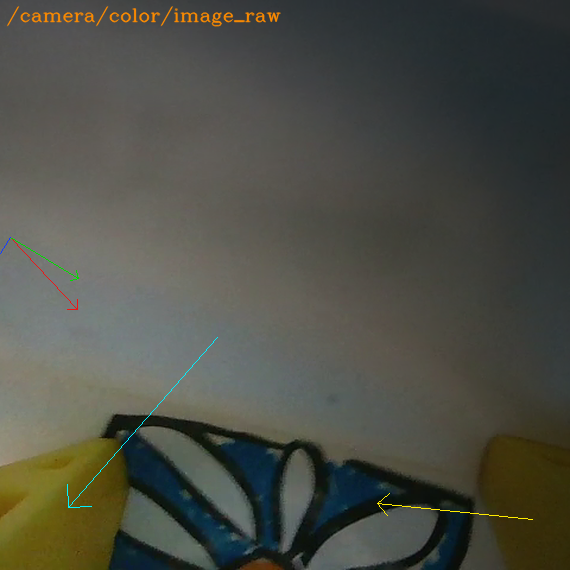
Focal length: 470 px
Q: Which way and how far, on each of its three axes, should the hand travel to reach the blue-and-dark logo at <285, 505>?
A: 0.4 centimeters left; 1.1 centimeters down; 0.1 centimeters back
